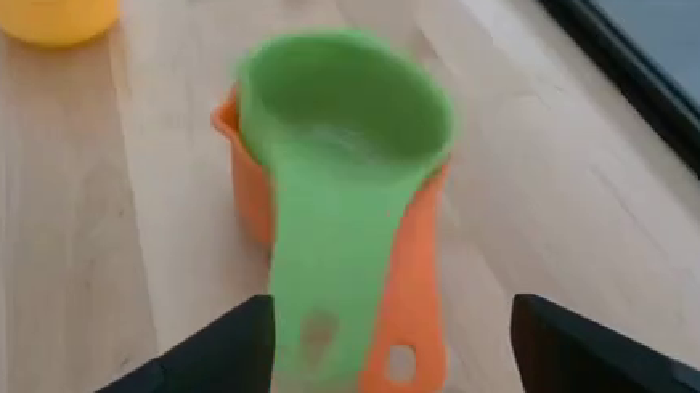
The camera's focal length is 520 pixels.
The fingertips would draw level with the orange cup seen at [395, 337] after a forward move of 3cm.
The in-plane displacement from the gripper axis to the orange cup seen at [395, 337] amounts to 1cm right and 3cm down.
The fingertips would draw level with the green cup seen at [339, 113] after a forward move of 13cm.
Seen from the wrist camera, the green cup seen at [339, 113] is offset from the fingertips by 1cm left.
